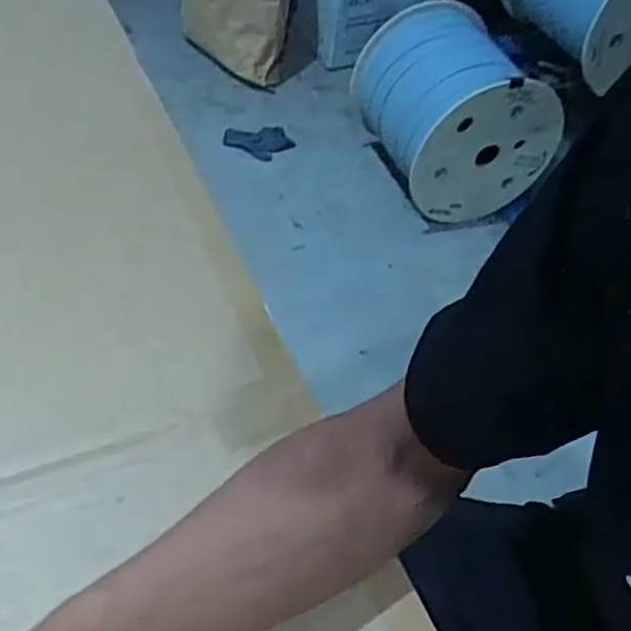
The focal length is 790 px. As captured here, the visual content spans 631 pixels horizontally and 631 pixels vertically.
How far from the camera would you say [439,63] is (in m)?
1.668

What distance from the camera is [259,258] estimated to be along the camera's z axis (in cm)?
162.8

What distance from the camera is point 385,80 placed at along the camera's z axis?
169.3 centimetres

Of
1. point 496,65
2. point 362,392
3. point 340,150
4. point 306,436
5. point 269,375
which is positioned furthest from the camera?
point 340,150

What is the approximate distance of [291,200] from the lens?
1746mm

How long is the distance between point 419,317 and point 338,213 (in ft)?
1.069

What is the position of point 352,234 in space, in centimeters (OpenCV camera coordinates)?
(8.1, -17.5, 171.0)

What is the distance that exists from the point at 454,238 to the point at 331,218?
10.75 inches

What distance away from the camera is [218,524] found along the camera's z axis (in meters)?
0.387

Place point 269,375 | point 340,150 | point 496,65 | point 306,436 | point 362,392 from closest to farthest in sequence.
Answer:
point 306,436, point 269,375, point 362,392, point 496,65, point 340,150

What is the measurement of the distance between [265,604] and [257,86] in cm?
178.9

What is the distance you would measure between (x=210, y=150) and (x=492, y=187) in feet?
2.046

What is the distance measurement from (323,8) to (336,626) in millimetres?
1868

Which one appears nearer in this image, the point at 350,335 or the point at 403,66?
the point at 350,335

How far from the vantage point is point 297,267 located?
5.352 feet

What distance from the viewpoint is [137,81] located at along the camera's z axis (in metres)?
0.737

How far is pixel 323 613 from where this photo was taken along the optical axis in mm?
424

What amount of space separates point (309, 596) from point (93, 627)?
0.113 m

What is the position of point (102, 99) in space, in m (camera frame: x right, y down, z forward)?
(-0.197, -0.199, 0.728)

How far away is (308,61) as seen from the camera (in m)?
2.105

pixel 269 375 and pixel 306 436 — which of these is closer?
pixel 306 436

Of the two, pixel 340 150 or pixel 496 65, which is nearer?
pixel 496 65

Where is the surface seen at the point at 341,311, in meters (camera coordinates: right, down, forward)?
(0.051, -0.008, 1.558)
